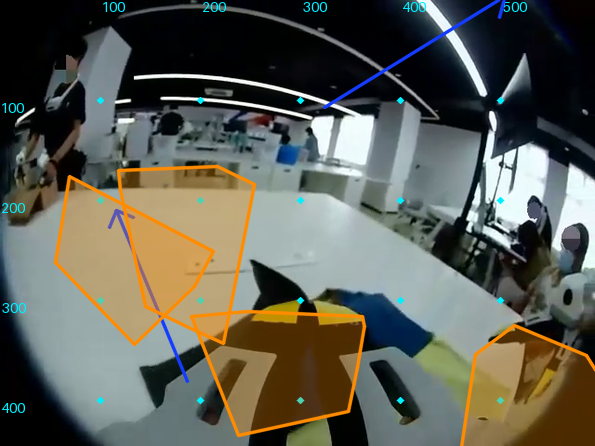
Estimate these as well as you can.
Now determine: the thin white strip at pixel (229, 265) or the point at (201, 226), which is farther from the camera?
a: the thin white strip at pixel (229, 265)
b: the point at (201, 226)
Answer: b
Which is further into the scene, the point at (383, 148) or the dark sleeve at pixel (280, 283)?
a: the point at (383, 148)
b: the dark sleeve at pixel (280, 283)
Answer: a
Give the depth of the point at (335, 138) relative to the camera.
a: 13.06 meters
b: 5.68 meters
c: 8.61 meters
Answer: b
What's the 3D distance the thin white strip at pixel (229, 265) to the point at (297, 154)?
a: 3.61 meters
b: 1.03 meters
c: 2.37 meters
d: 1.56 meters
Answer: c
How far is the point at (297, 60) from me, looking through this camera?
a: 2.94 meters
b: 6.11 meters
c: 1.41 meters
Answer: a
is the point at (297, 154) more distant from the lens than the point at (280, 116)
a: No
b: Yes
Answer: a
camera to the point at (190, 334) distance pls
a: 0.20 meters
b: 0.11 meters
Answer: a
